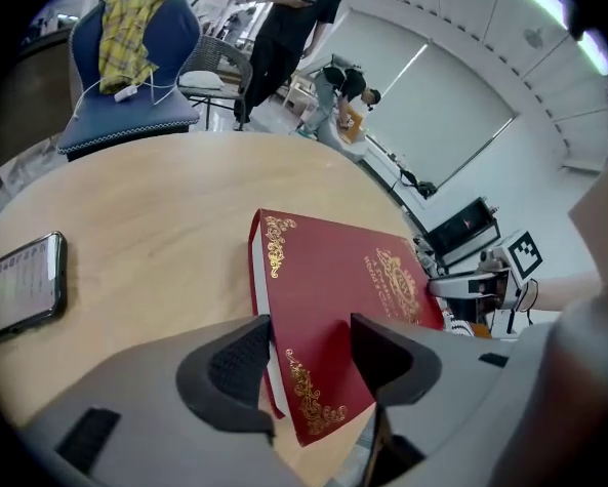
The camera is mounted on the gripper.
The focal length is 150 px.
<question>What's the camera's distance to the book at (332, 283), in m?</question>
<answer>Approximately 0.114 m</answer>
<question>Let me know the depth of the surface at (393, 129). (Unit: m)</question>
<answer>Approximately 1.888 m</answer>
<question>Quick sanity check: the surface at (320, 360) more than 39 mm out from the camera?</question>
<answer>Yes</answer>
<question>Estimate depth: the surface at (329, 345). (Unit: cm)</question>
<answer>Approximately 9.2 cm</answer>
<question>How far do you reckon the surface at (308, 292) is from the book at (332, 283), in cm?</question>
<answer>Approximately 2.1 cm</answer>
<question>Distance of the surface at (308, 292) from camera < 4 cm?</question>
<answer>No</answer>
